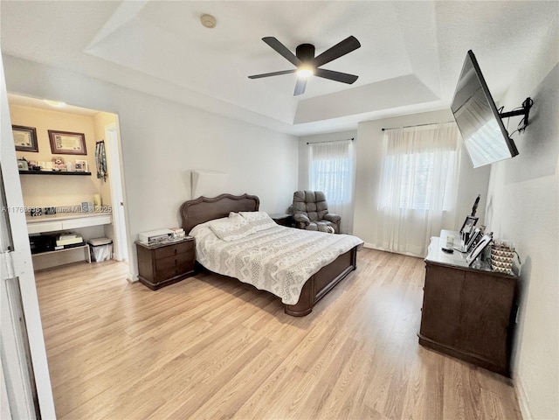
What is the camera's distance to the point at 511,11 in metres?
1.46

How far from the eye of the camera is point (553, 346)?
1132 mm

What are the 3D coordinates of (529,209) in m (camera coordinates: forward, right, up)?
(1.61, 1.75, 0.00)

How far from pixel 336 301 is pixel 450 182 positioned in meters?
2.77

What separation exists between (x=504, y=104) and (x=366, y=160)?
6.55ft

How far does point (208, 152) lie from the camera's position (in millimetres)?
3748

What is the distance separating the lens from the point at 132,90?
287 centimetres

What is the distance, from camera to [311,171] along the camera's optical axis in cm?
573

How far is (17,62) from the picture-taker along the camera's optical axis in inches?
82.5

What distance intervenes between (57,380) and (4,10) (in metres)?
2.61

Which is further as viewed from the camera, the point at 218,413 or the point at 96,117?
the point at 96,117

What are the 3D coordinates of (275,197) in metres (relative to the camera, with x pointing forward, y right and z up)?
(5.29, -0.09, 0.29)

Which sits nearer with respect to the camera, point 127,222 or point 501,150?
point 501,150

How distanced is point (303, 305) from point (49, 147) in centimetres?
444

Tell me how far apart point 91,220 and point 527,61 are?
5577 mm

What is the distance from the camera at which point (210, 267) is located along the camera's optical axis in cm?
306

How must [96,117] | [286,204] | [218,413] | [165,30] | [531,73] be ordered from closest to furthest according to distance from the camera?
[218,413], [531,73], [165,30], [96,117], [286,204]

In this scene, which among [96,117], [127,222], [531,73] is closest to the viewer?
[531,73]

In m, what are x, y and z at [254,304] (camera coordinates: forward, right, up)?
(2.60, -0.28, -1.06)

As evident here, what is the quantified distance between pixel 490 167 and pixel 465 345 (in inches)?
112

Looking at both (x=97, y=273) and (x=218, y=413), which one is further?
(x=97, y=273)

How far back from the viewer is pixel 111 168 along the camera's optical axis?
368 centimetres

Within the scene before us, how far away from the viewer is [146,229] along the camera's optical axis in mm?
3131
